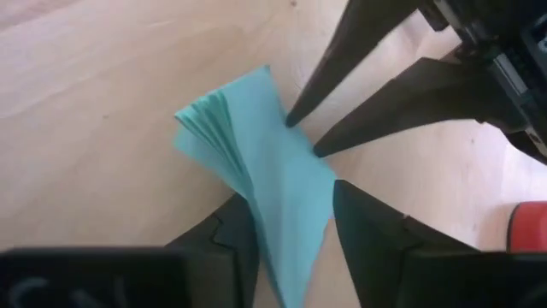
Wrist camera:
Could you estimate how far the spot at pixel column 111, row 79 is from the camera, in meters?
Close to 0.103 m.

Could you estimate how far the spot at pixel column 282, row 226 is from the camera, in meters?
Close to 0.119 m.

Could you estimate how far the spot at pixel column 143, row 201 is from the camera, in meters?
Close to 0.097 m.

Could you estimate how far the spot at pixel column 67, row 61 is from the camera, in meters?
Close to 0.097 m.

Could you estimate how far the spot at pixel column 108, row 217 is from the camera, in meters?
Close to 0.091 m.

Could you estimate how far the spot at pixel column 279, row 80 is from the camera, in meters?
Close to 0.145 m.

